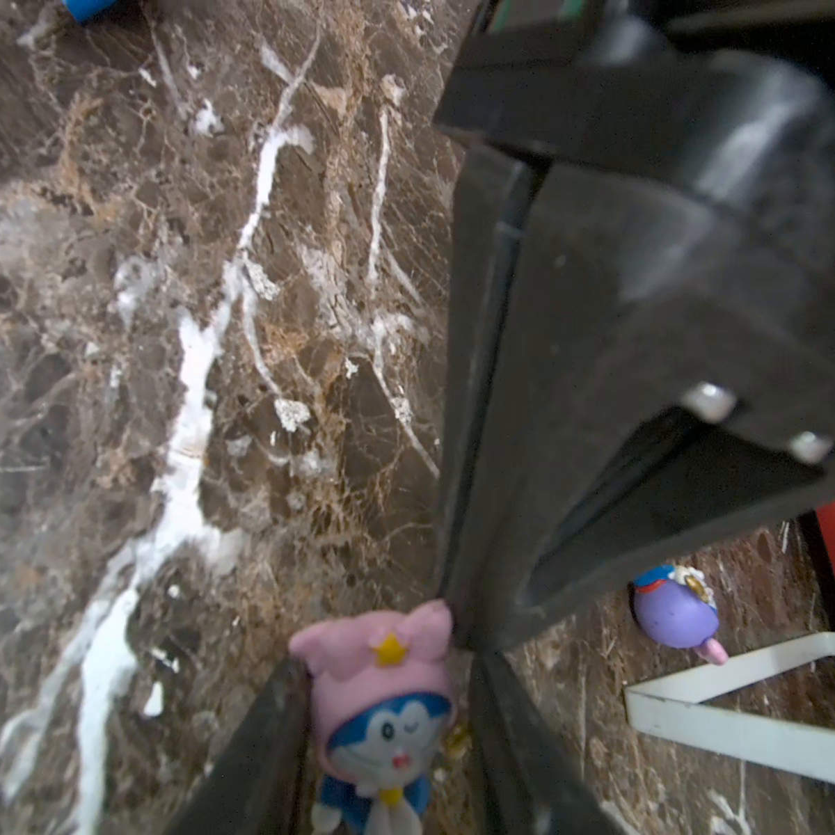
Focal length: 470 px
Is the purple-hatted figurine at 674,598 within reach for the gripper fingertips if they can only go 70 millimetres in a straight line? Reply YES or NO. NO
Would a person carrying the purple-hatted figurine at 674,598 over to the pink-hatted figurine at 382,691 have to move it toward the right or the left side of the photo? left
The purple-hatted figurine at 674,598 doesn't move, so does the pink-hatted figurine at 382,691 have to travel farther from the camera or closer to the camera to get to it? farther
